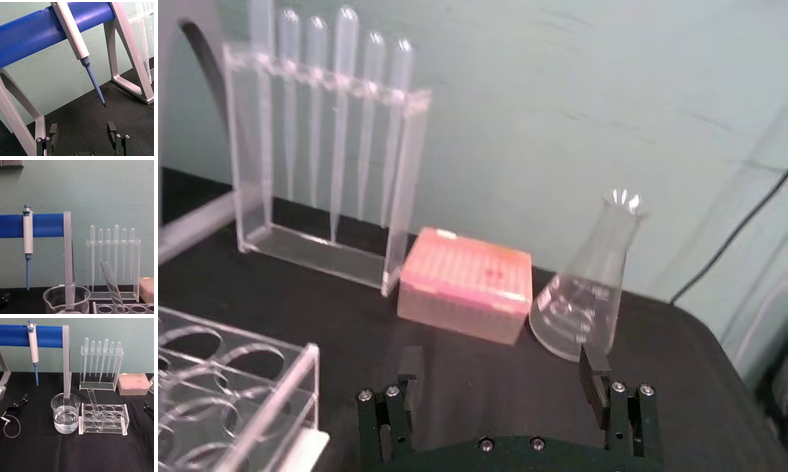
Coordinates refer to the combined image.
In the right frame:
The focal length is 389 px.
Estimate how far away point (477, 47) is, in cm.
64.4
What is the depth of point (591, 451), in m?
0.101
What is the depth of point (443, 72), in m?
0.671
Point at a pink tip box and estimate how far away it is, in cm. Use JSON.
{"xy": [465, 285], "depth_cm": 33.1}
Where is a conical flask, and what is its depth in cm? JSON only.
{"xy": [586, 296], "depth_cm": 33.2}
